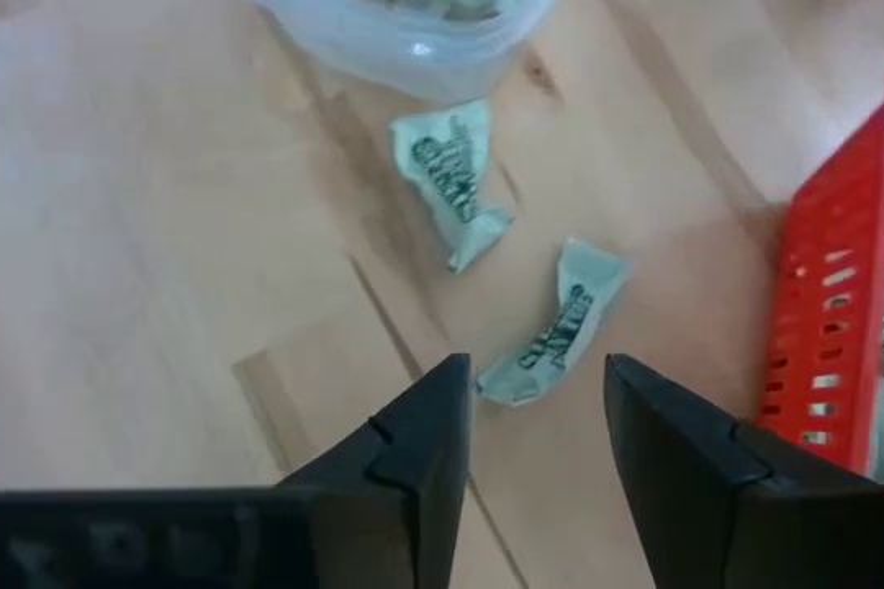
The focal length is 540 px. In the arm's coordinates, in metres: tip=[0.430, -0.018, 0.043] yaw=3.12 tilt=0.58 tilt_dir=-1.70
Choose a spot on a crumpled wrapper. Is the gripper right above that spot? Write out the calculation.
Crumpled wrapper: pixel (555, 328)
Going straight down, the gripper lands at: (528, 388)
Gap right in the picture ~ 0.009 m
Gap up in the picture ~ 0.017 m
Picture right, in the arm's axes = (cos(yaw), sin(yaw)) = (cos(3.12), sin(3.12)) = (-1.000, 0.022)
Picture up, in the arm's axes = (-sin(yaw), cos(yaw)) = (-0.022, -1.000)
Move = gap right * picture right + gap up * picture up = 0.009 * (-1.000, 0.022) + 0.017 * (-0.022, -1.000) = (-0.009, -0.017) m
New position = tip + move = (0.430, -0.018) + (-0.009, -0.017) = (0.421, -0.035) m
Distance to move = sqrt((-0.009)**2 + (-0.017)**2) = 0.019 m
Lined up (within 0.02 m)? 0.019 < 0.02, so yes
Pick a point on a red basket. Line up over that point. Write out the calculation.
Red basket: pixel (847, 278)
Going straight down, the gripper lands at: (528, 388)
Gap right in the picture ~ 0.076 m
Gap up in the picture ~ 0.026 m
Picture right, in the arm's axes = (cos(yaw), sin(yaw)) = (cos(3.12), sin(3.12)) = (-1.000, 0.022)
Picture up, in the arm's axes = (-sin(yaw), cos(yaw)) = (-0.022, -1.000)
Move = gap right * picture right + gap up * picture up = 0.076 * (-1.000, 0.022) + 0.026 * (-0.022, -1.000) = (-0.077, -0.024) m
New position = tip + move = (0.430, -0.018) + (-0.077, -0.024) = (0.353, -0.042) m
Distance to move = sqrt((-0.077)**2 + (-0.024)**2) = 0.081 m
Already lined up (within 0.02 m)? 0.081 >= 0.02, so no
